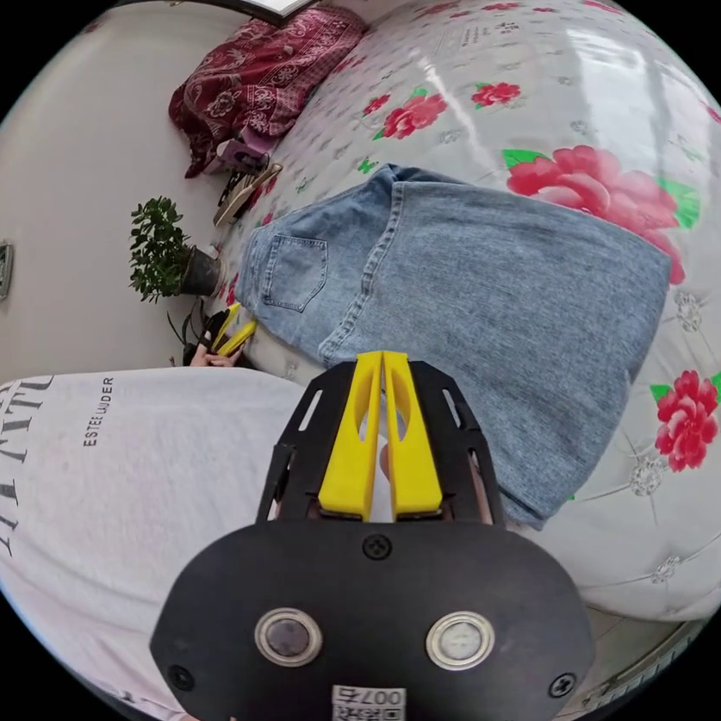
Depth to the spot at (270, 181), please.
Answer: 75.0 centimeters
Depth to the spot at (357, 204), please.
Answer: 35.6 centimeters
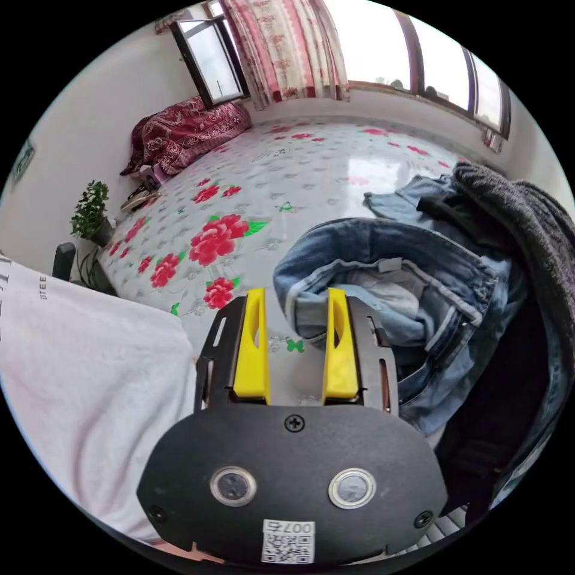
Depth to the spot at (215, 187), please.
Answer: 67.3 centimeters
Depth to the spot at (183, 208), please.
Answer: 65.6 centimeters
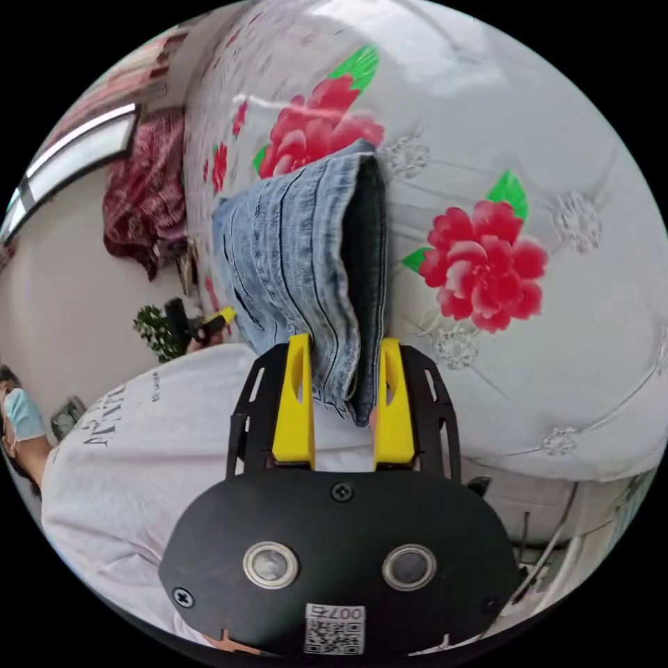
Depth to the spot at (198, 254), please.
Answer: 76.2 centimeters
Depth to the spot at (400, 492), please.
Answer: 4.3 centimeters
